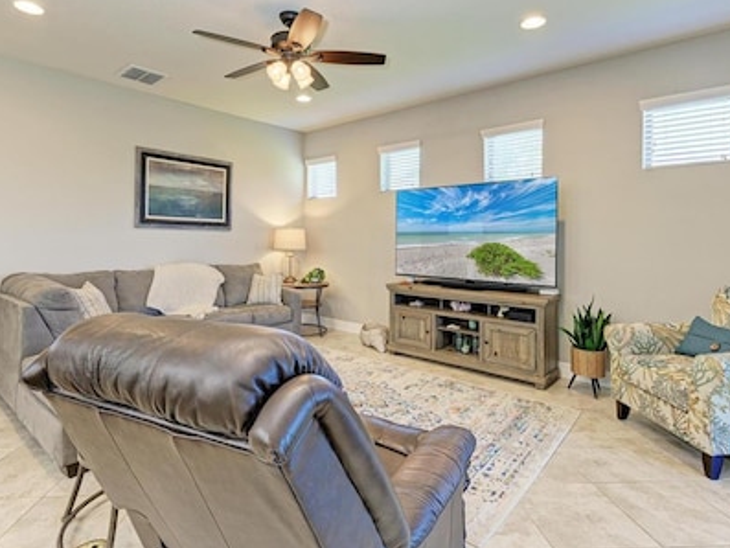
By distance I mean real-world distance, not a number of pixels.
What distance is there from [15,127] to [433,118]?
3.97m

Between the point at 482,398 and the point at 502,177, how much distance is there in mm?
2147

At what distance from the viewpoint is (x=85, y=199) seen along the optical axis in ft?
13.9

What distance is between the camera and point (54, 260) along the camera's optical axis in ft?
13.3

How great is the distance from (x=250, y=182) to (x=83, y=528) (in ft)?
14.2

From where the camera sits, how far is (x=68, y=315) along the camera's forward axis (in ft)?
9.73

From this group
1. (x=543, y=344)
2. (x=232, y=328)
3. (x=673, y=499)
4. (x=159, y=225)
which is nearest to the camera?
(x=232, y=328)

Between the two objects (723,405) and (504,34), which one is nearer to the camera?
(723,405)

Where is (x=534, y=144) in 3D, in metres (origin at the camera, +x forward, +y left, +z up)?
(4.36, -1.57, 1.24)

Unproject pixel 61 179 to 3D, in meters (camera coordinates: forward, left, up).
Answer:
(4.05, 2.79, 0.88)

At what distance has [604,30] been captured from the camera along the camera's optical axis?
328cm

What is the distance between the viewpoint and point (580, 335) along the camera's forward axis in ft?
12.7

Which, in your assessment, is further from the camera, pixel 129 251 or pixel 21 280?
pixel 129 251

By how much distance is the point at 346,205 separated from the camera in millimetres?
5880

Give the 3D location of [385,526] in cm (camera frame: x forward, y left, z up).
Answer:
(98, -4, -50)

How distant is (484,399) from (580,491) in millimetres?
1264

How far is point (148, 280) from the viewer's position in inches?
178

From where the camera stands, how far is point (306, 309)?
6.14 metres

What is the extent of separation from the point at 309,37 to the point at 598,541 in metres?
2.85

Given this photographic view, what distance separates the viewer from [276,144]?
5.97 m

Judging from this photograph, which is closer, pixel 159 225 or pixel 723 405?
pixel 723 405

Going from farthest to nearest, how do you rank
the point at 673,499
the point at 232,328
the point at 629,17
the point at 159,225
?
the point at 159,225 > the point at 629,17 > the point at 673,499 > the point at 232,328

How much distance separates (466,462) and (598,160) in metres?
3.38
